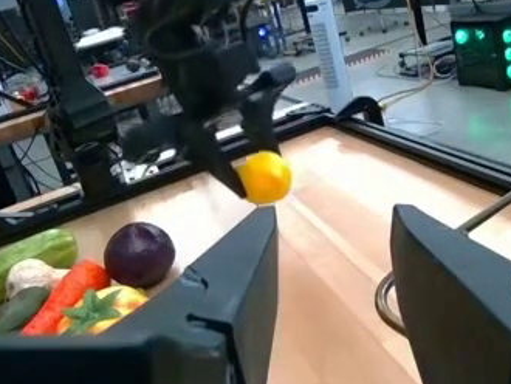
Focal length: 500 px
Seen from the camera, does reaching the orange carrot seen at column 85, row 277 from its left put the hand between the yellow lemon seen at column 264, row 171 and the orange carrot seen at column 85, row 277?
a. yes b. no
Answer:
b
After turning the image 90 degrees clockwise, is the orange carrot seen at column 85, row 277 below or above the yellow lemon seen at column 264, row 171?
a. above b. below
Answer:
a
